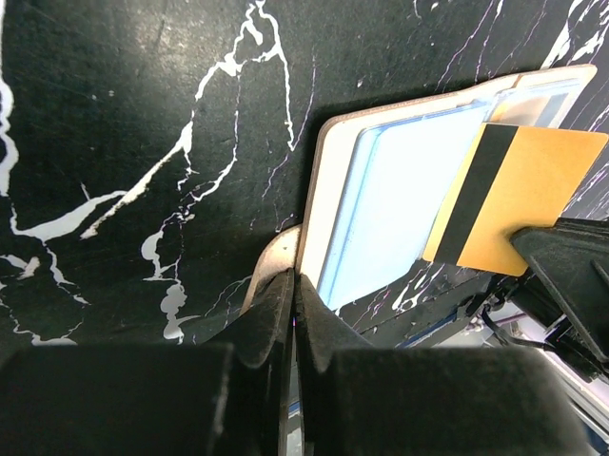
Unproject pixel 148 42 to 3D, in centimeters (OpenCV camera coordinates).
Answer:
(-2.8, -3.5, 6.8)

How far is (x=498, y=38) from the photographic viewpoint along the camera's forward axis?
12.9 centimetres

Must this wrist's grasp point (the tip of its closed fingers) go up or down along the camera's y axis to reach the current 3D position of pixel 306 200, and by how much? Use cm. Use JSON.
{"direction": "up", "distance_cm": 2.9}

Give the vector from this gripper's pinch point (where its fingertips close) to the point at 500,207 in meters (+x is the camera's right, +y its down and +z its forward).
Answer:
(0.097, -0.030, 0.026)

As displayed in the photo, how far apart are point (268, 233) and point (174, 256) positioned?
0.106ft

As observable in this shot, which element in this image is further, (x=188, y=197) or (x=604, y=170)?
(x=604, y=170)

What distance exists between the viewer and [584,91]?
20.7cm

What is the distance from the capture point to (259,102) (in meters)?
0.09

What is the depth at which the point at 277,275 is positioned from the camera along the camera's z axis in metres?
0.14

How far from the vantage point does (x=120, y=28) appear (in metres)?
0.06

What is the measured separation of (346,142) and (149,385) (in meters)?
0.09

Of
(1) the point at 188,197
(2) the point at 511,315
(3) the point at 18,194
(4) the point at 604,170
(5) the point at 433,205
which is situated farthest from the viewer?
(2) the point at 511,315

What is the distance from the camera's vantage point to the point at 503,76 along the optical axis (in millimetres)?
146

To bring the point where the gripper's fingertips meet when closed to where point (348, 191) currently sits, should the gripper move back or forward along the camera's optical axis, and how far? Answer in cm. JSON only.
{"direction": "back", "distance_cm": 2.6}

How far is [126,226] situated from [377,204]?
8.5 cm

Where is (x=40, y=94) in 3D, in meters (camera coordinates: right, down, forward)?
(-0.045, -0.024, 0.064)

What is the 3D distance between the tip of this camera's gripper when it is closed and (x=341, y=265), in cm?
2.0

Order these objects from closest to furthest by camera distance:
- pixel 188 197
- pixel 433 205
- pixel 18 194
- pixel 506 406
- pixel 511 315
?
pixel 506 406 < pixel 18 194 < pixel 188 197 < pixel 433 205 < pixel 511 315

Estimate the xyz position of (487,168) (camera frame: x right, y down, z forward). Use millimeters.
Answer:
(83, -27, 162)

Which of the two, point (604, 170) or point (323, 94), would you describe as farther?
point (604, 170)

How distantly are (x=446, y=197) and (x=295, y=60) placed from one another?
0.11 m

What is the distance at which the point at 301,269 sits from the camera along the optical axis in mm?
139

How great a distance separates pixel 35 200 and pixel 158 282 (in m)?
0.04

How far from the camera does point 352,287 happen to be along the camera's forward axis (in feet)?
0.56

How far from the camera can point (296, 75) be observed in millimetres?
91

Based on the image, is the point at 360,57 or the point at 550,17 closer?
the point at 360,57
